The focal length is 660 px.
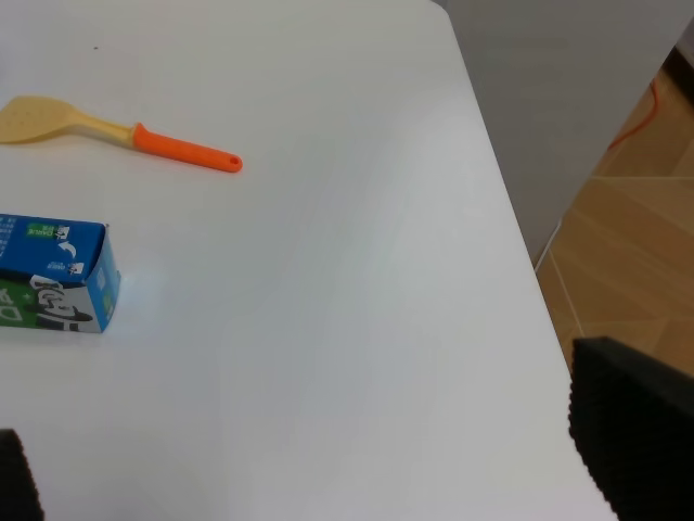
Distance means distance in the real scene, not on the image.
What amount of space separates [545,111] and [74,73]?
55.6 cm

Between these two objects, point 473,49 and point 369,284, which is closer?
point 369,284

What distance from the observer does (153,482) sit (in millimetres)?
352

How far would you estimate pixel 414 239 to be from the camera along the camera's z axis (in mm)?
487

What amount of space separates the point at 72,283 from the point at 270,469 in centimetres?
14.7

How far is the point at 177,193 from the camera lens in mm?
479

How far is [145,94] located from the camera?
0.538 metres

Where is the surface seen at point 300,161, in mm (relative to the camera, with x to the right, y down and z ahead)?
(-38, -79, 520)

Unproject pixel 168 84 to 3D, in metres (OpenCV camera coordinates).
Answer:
(-0.149, -0.147, 0.550)

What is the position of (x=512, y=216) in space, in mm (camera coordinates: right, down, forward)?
(127, -35, 516)

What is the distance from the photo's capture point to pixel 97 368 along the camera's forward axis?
1.268 ft

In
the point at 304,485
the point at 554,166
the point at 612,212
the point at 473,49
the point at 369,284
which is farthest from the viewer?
the point at 612,212

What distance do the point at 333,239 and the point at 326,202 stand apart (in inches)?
1.42

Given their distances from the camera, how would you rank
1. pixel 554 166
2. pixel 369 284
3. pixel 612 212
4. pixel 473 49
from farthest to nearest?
pixel 612 212 → pixel 554 166 → pixel 473 49 → pixel 369 284

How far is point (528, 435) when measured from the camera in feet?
1.322

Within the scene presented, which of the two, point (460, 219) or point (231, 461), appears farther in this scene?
point (460, 219)

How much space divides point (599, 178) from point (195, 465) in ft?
5.043

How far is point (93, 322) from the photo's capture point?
39.0 cm

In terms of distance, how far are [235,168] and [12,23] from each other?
24.9cm

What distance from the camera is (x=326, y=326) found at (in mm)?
429

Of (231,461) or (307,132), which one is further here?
(307,132)

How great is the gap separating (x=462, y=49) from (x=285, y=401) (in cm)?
50.1

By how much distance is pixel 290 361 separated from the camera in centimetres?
40.8
